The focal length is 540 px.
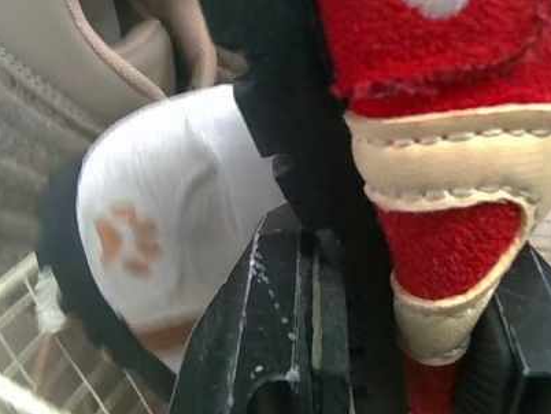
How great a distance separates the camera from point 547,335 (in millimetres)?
60

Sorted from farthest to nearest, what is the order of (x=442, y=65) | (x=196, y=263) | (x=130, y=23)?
(x=130, y=23) > (x=196, y=263) > (x=442, y=65)

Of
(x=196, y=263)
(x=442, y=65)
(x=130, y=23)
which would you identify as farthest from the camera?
(x=130, y=23)

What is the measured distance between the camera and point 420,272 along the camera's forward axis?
0.061 metres

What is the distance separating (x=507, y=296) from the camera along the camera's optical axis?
0.211 ft

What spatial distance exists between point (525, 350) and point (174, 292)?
0.081 m

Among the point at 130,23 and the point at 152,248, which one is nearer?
the point at 152,248

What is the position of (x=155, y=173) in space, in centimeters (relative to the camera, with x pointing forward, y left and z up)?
(12.3, 2.6, 0.7)

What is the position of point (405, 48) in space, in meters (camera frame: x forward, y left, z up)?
(0.051, -0.013, 0.015)

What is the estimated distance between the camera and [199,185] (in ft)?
0.382

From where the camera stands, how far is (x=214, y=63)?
199 millimetres

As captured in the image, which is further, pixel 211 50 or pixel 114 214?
pixel 211 50

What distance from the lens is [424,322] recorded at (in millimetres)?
65

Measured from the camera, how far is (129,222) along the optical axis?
12.7 centimetres

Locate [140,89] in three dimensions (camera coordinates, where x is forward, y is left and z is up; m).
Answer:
(0.171, 0.041, 0.036)

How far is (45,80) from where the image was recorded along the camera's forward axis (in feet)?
0.503

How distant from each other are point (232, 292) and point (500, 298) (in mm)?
33

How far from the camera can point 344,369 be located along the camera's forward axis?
2.51 inches

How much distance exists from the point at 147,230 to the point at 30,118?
6.0 centimetres

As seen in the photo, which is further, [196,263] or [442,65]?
[196,263]

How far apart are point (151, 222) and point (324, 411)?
0.071m

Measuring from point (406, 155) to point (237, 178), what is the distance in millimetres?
61

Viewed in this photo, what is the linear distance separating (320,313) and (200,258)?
0.181 ft
